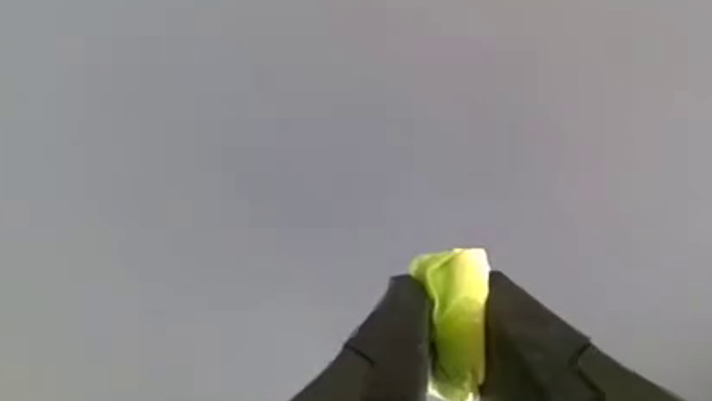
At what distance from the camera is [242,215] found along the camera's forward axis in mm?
131

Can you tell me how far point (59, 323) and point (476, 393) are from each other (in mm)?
100

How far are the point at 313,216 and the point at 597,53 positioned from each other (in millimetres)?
76

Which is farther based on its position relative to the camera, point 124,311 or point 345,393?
point 124,311

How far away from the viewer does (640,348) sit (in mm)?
151

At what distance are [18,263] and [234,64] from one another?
0.222 feet

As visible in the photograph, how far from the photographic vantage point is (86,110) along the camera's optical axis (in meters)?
0.12

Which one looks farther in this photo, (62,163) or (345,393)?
(62,163)

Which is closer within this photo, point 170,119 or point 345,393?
point 345,393

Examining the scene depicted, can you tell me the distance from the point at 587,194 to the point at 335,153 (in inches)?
2.50

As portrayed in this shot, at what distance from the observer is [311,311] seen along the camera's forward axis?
0.458 ft

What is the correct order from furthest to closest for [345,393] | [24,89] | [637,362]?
[637,362]
[24,89]
[345,393]

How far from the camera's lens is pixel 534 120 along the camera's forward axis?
12.9 centimetres

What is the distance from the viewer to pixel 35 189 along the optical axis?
125 millimetres

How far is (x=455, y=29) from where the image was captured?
0.12 meters

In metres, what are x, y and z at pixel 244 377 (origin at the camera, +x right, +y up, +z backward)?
(-0.028, -0.045, -0.144)

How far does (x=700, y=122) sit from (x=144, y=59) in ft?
0.43

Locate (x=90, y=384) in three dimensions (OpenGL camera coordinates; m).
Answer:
(-0.066, -0.046, -0.141)

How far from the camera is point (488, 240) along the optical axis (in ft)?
0.45

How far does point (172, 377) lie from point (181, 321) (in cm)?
1.6

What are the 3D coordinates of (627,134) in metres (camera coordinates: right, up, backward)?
(0.066, 0.016, -0.132)

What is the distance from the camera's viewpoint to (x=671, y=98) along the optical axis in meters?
0.13

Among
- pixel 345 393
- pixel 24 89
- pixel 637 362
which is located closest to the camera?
pixel 345 393
